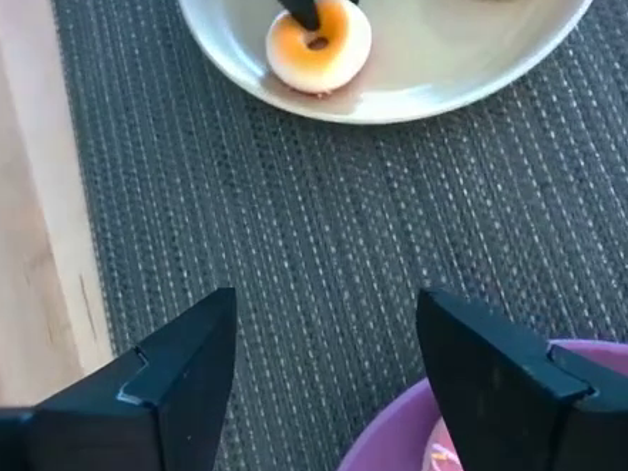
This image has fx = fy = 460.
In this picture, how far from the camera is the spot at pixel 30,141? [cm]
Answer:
roughly 24.8 centimeters
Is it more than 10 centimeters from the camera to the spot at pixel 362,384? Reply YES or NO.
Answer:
YES
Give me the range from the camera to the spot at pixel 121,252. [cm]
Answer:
roughly 22.9 centimeters
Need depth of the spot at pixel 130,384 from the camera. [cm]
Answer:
roughly 6.1 centimeters
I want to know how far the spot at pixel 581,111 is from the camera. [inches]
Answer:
roughly 8.2 inches
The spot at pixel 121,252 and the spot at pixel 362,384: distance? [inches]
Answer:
roughly 5.2 inches
